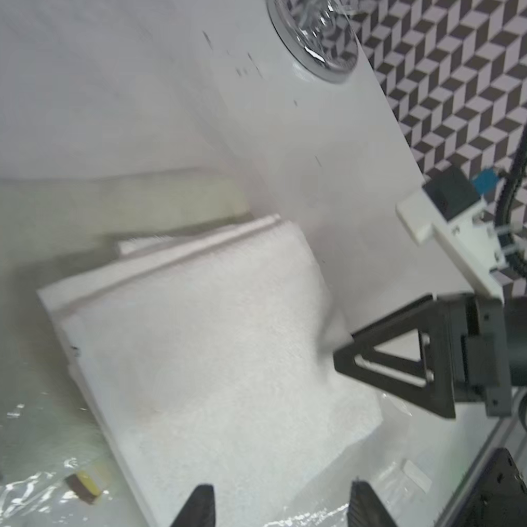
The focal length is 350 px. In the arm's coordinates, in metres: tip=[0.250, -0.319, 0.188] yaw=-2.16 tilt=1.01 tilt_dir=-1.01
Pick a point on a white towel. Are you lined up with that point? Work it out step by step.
White towel: at (223, 403)
Spot straight below the gripper: (139, 464)
Offset right in the picture ≈ 0.044 m
Offset up in the picture ≈ 0.029 m
Picture right, in the arm's axes = (cos(yaw), sin(yaw)) = (cos(-2.16), sin(-2.16)) = (-0.556, -0.831)
Picture up, in the arm's axes = (-sin(yaw), cos(yaw)) = (0.831, -0.556)
Move = offset right × picture right + offset up × picture up = 0.044 × (-0.556, -0.831) + 0.029 × (0.831, -0.556) = (0.000, -0.053) m
Goal = tip + move = (0.250, -0.319) + (0.000, -0.053) = (0.250, -0.372) m
Distance to move = √(0.000² + (-0.053)²) = 0.053 m
Lined up (within 0.02 m)? 0.053 ≥ 0.02, so no
